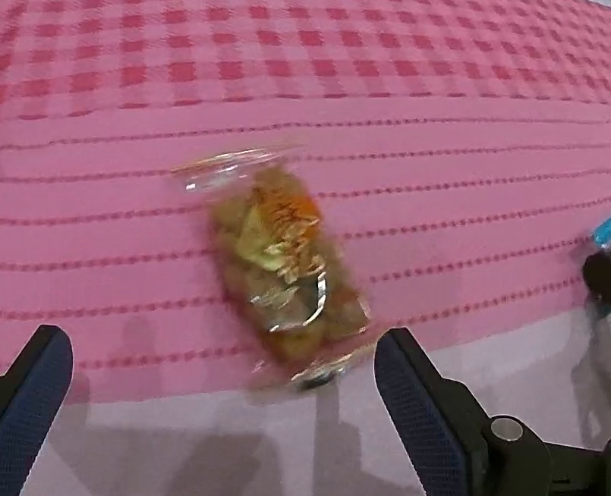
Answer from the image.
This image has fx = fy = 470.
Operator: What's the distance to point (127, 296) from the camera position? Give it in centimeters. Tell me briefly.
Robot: The depth is 16.4 cm.
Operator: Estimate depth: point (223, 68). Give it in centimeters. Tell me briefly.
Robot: Approximately 22.7 cm.
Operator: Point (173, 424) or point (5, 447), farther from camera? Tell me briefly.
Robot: I think point (173, 424).
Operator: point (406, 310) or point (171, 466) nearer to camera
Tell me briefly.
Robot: Point (171, 466) is closer to the camera.
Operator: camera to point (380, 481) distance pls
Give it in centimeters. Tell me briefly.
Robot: 15.2 cm.
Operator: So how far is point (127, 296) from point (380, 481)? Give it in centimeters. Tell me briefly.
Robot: Somewhere around 11.6 cm.
